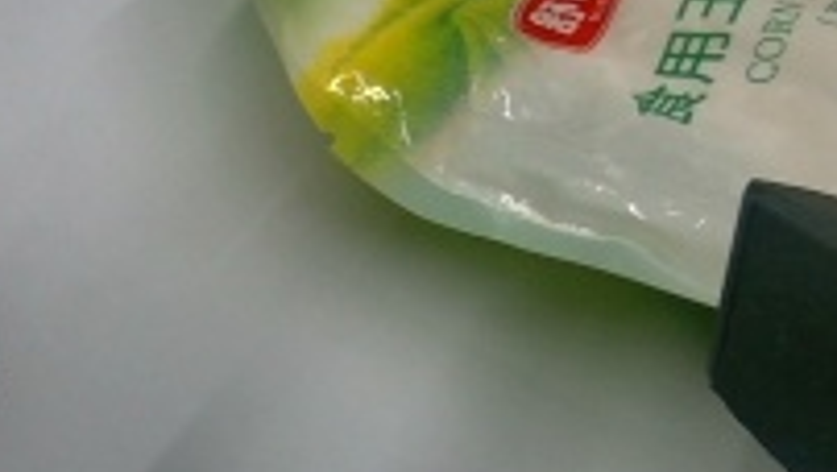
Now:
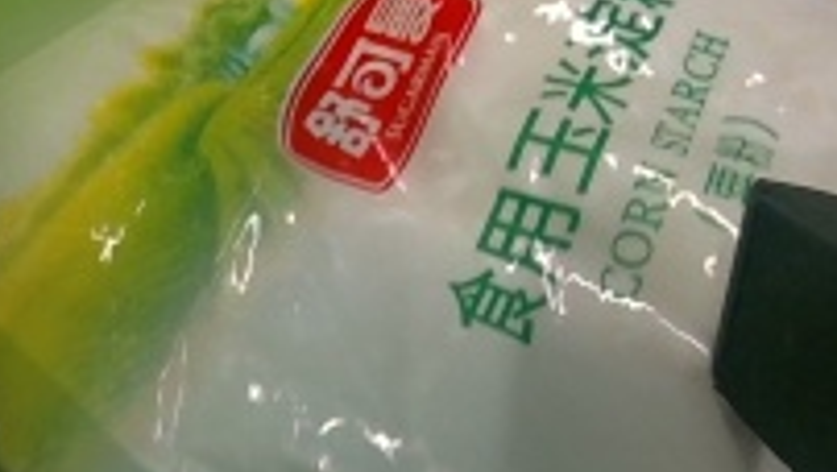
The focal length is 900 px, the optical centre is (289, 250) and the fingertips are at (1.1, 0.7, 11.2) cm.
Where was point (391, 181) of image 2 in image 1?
[592, 45]
